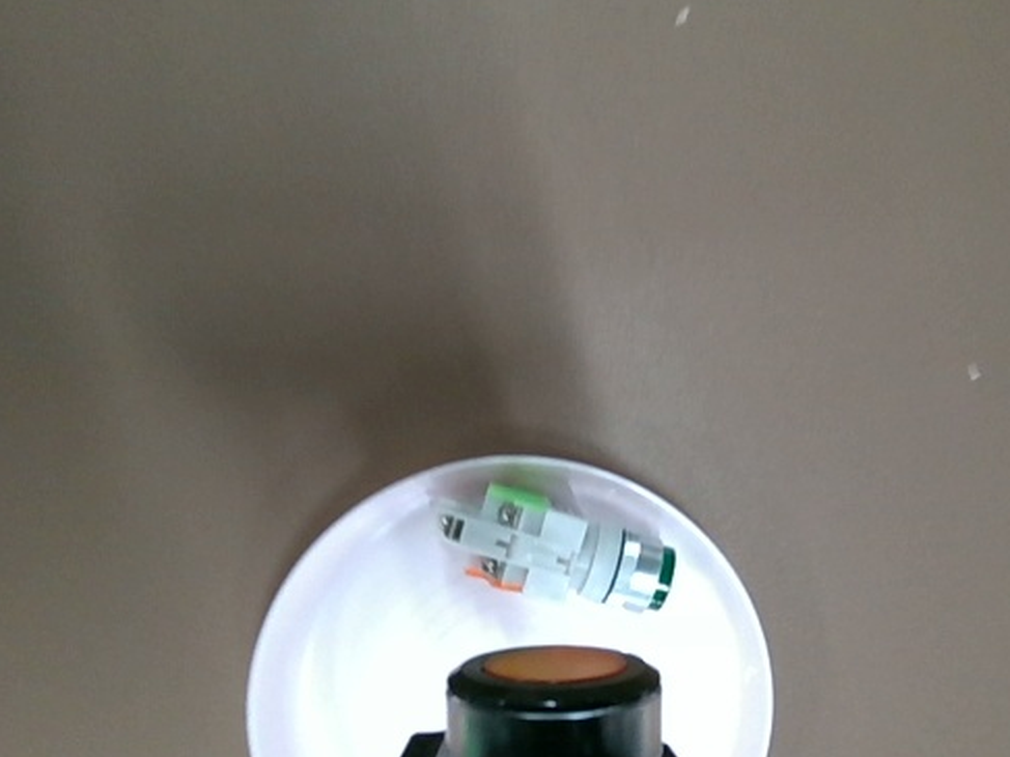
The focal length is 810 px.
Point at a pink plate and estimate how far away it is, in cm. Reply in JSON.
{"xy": [326, 666], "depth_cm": 28.8}
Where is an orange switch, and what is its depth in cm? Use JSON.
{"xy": [554, 708], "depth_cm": 12.1}
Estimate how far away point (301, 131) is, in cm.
27.0
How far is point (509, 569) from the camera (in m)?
0.26
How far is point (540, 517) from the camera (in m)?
0.26
